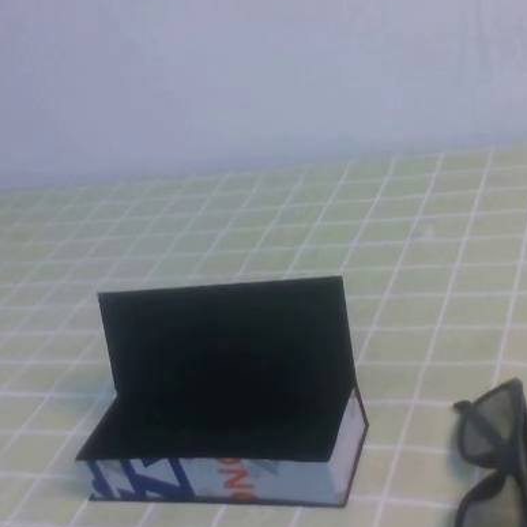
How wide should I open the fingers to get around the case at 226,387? 162 mm
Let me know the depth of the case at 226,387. 510 mm
